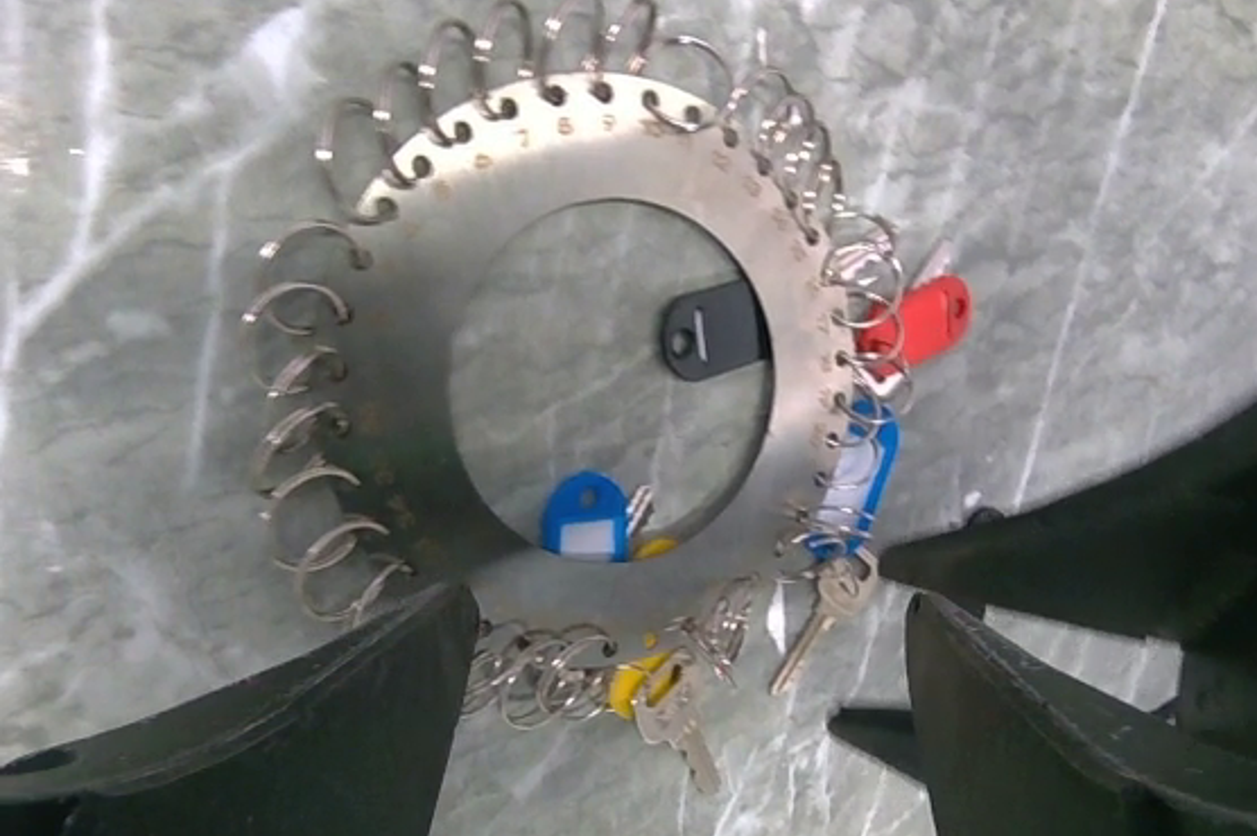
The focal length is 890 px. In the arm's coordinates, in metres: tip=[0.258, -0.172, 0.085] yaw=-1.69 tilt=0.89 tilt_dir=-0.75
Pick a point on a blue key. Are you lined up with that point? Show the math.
Blue key: at (584, 516)
Going straight down, the gripper lands at: (512, 522)
Offset right in the picture ≈ 0.018 m
Offset up in the picture ≈ -0.001 m
Picture right, in the arm's axes = (cos(yaw), sin(yaw)) = (cos(-1.69), sin(-1.69)) = (-0.119, -0.993)
Picture up, in the arm's axes = (-sin(yaw), cos(yaw)) = (0.993, -0.119)
Move = offset right · picture right + offset up · picture up = 0.018 · (-0.119, -0.993) + (-0.001) · (0.993, -0.119) = (-0.003, -0.018) m
Target = tip + move = (0.258, -0.172) + (-0.003, -0.018) = (0.255, -0.190) m
Length of the move = √((-0.003)² + (-0.018)²) = 0.018 m
Lined up (within 0.02 m)? 0.018 < 0.02, so yes
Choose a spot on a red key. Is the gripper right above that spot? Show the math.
Red key: at (937, 308)
Going straight down, the gripper lands at: (512, 522)
Offset right in the picture ≈ 0.137 m
Offset up in the picture ≈ 0.051 m
Picture right, in the arm's axes = (cos(yaw), sin(yaw)) = (cos(-1.69), sin(-1.69)) = (-0.119, -0.993)
Picture up, in the arm's axes = (-sin(yaw), cos(yaw)) = (0.993, -0.119)
Move = offset right · picture right + offset up · picture up = 0.137 · (-0.119, -0.993) + 0.051 · (0.993, -0.119) = (0.034, -0.142) m
Target = tip + move = (0.258, -0.172) + (0.034, -0.142) = (0.292, -0.314) m
Length of the move = √(0.034² + (-0.142)²) = 0.146 m
Lined up (within 0.02 m)? 0.146 ≥ 0.02, so no
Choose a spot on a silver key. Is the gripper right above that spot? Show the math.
Silver key: at (670, 721)
Going straight down, the gripper lands at: (512, 522)
Offset right in the picture ≈ 0.046 m
Offset up in the picture ≈ -0.064 m
Picture right, in the arm's axes = (cos(yaw), sin(yaw)) = (cos(-1.69), sin(-1.69)) = (-0.119, -0.993)
Picture up, in the arm's axes = (-sin(yaw), cos(yaw)) = (0.993, -0.119)
Move = offset right · picture right + offset up · picture up = 0.046 · (-0.119, -0.993) + (-0.064) · (0.993, -0.119) = (-0.069, -0.038) m
Target = tip + move = (0.258, -0.172) + (-0.069, -0.038) = (0.189, -0.210) m
Length of the move = √((-0.069)² + (-0.038)²) = 0.079 m
Lined up (within 0.02 m)? 0.079 ≥ 0.02, so no
